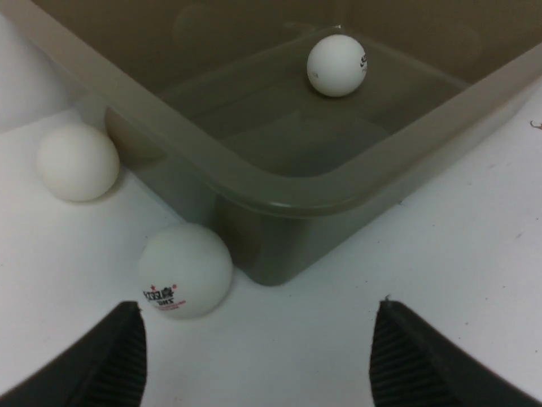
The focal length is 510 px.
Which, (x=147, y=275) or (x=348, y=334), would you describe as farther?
(x=348, y=334)

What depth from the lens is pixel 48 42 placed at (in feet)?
0.693

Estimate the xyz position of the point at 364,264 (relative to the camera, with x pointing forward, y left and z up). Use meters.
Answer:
(0.260, -0.047, -0.031)

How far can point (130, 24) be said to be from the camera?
1.013 feet

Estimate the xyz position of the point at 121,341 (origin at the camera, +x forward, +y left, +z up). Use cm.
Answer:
(9.5, 2.8, -2.6)

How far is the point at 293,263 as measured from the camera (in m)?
0.223

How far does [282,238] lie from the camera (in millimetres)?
195

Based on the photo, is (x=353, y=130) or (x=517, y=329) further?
(x=353, y=130)

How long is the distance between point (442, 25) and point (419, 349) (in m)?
0.351

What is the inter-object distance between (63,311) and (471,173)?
0.809 ft

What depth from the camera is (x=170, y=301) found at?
0.665 ft

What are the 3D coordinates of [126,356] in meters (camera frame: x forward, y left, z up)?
(0.098, 0.028, -0.030)

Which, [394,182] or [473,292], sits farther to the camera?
[473,292]

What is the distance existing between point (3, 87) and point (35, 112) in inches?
1.04

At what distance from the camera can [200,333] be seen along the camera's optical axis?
22.1cm

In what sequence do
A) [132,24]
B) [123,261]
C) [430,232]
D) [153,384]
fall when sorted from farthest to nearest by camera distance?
[132,24], [430,232], [123,261], [153,384]

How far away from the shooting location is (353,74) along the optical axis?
13.47 inches

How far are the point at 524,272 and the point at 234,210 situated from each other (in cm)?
16.3

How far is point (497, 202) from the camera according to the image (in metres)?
0.304

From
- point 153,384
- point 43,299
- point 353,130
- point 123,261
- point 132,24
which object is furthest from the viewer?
point 353,130

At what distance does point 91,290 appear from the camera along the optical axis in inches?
9.14

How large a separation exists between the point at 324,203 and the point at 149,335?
0.110 metres

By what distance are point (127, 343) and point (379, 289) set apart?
0.564 feet
